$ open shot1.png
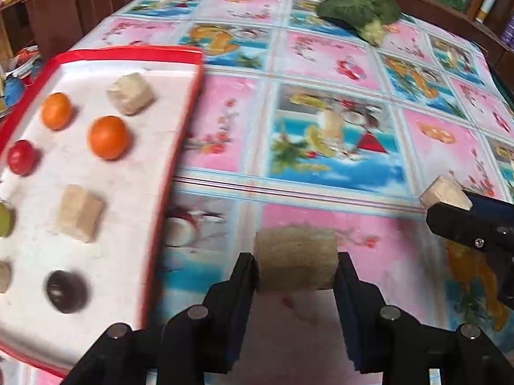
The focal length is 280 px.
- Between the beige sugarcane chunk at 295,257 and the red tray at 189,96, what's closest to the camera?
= beige sugarcane chunk
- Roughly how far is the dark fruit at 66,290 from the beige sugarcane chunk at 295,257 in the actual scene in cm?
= 13.4
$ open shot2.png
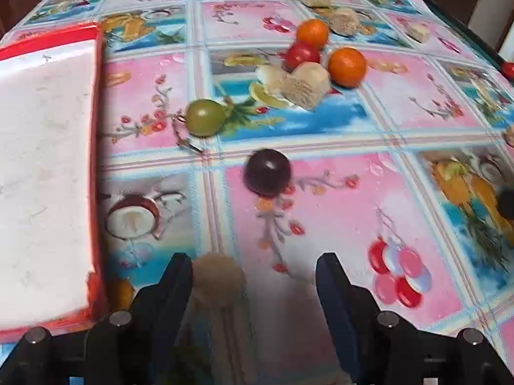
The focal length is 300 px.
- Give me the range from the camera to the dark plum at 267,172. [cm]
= 16.2
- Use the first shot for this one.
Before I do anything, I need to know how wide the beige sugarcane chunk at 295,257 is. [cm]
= 3.2
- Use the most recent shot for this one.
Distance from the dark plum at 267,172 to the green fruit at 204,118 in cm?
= 6.0
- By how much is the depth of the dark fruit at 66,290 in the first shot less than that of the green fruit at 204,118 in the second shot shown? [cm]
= 8.1
